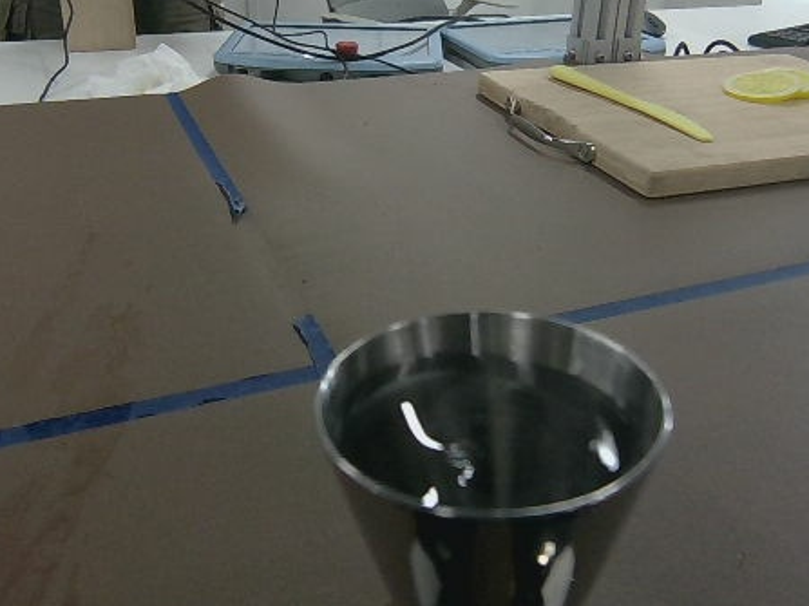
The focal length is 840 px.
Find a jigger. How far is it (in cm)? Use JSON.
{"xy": [493, 440], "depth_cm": 21.4}
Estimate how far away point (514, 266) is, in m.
0.42
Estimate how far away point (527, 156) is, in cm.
56.5
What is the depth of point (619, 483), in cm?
16.9
